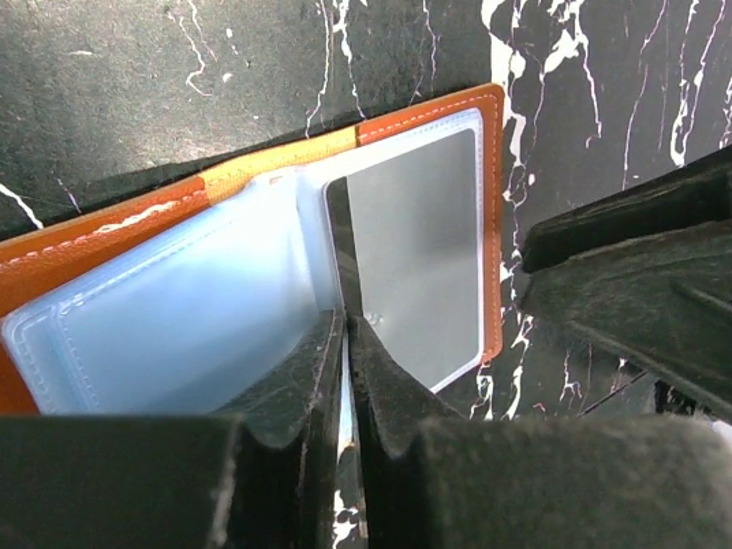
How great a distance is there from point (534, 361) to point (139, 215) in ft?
0.63

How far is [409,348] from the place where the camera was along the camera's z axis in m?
0.18

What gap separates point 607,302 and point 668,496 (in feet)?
0.37

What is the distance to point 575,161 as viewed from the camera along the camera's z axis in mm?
212

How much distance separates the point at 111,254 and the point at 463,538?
102mm

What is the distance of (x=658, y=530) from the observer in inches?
1.20

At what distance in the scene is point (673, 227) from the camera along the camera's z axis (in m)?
0.14

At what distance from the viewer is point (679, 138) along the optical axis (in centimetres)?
26.0

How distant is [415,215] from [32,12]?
10.5 centimetres

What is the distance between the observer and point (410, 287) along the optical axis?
168mm

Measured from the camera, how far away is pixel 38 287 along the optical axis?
0.342ft

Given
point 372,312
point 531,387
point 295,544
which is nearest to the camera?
point 295,544

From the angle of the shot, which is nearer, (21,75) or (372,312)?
(21,75)

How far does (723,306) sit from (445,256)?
0.08 meters

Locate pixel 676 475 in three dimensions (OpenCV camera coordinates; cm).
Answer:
(1.8, 1.2, 3.2)

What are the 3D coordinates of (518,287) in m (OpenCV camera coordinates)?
(0.061, 0.005, 0.218)

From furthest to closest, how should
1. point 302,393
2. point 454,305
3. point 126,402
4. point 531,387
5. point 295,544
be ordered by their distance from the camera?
point 531,387
point 454,305
point 126,402
point 302,393
point 295,544

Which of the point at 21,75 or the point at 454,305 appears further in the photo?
the point at 454,305

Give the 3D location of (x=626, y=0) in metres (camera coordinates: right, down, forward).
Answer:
(0.096, -0.101, 0.196)

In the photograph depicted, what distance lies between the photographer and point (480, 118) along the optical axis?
166 millimetres

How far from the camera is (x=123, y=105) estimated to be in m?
0.11

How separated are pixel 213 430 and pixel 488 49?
6.17 inches

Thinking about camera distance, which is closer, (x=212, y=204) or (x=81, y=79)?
(x=81, y=79)
